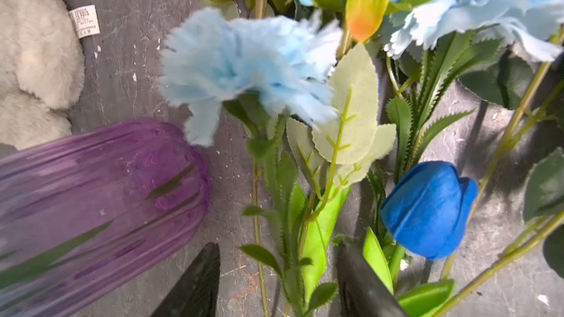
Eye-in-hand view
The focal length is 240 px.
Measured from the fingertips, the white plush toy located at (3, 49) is 25.8 centimeters away.
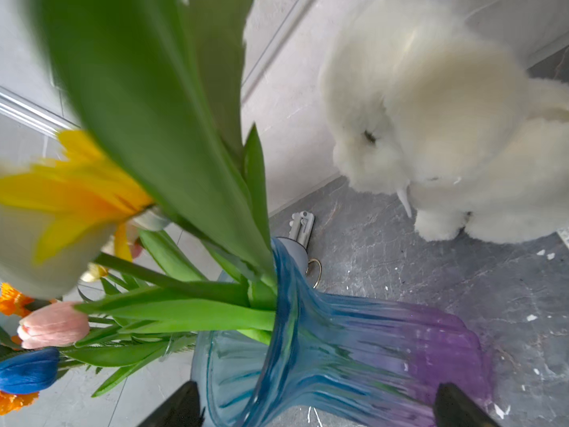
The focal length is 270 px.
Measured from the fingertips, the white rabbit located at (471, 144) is 12.6 centimeters away.
